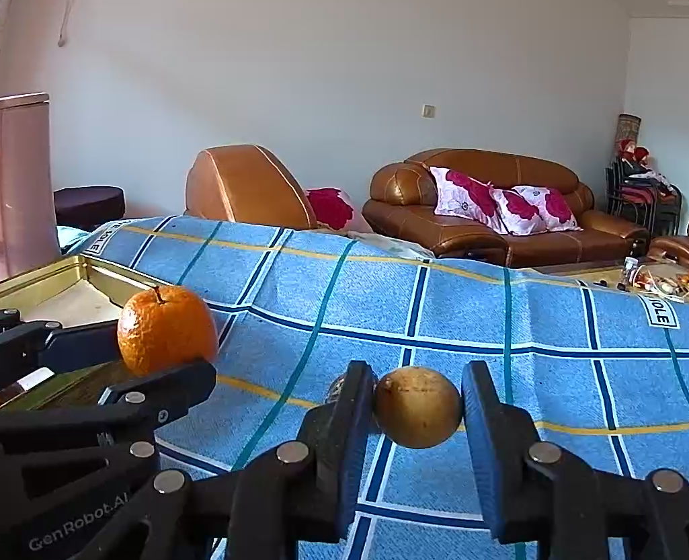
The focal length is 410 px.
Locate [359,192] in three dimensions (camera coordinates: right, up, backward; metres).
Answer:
(0.099, 0.597, -2.793)

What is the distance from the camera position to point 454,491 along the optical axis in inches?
7.92

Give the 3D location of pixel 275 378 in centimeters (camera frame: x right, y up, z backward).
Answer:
(-5.2, -7.2, -29.9)

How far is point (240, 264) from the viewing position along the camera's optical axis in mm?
406

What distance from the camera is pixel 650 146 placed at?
125.82 inches

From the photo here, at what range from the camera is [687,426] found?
0.686 feet

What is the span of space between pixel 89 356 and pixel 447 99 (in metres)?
3.06

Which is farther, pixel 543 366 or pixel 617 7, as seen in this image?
pixel 617 7

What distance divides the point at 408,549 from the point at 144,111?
2566 millimetres

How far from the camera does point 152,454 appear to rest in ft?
0.31

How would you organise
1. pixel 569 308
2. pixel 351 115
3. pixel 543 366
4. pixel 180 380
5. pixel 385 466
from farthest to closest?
pixel 351 115 → pixel 569 308 → pixel 543 366 → pixel 385 466 → pixel 180 380

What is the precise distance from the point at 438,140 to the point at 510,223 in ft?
2.97

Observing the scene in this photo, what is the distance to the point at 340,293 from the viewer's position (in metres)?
0.36

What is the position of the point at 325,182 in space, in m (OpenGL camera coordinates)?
(-0.133, 0.639, -2.683)

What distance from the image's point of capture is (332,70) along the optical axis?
7.970 feet

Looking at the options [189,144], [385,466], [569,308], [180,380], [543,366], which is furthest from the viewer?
[189,144]

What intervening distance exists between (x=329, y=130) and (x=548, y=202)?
5.257 ft

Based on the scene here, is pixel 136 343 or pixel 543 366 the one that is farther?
pixel 543 366

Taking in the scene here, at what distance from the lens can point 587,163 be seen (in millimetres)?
3473

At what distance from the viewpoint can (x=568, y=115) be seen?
3198mm

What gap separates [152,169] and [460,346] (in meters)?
2.43

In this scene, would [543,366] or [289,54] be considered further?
[289,54]

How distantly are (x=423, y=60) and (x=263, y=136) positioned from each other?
4.118 feet
